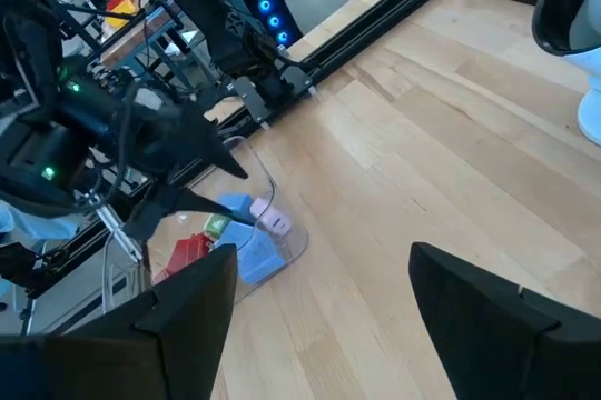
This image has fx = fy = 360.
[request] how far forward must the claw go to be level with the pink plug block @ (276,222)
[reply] 37.7 cm
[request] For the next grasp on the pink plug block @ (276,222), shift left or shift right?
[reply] left
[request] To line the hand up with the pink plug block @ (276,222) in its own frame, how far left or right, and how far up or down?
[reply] 3.6 cm to the left, then 16.0 cm down
